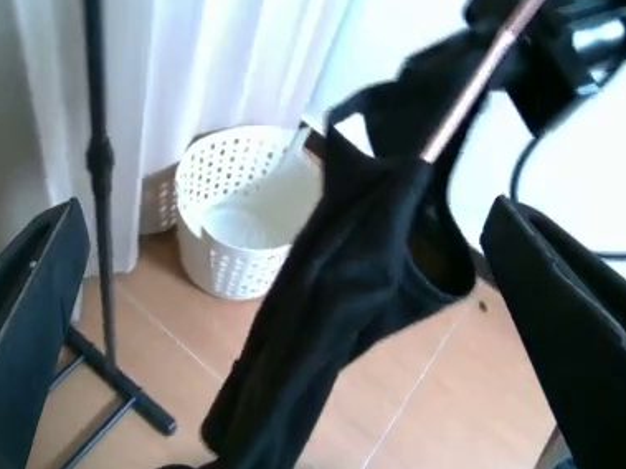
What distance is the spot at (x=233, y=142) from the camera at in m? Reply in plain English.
From where the picture was taken, the spot at (x=233, y=142) is about 1.39 meters away.

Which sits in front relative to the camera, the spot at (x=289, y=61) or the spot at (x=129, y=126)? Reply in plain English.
Depth-wise, of the spot at (x=289, y=61) and the spot at (x=129, y=126), the nearer is the spot at (x=129, y=126).

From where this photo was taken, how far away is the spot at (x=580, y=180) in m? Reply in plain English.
Seen from the camera, the spot at (x=580, y=180) lies at a depth of 1.40 meters.

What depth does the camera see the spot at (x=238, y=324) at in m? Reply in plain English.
The spot at (x=238, y=324) is at a depth of 1.44 meters.

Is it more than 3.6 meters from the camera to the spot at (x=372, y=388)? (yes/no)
no

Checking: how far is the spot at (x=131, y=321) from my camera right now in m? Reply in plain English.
The range from the camera to the spot at (x=131, y=321) is 1.36 meters.

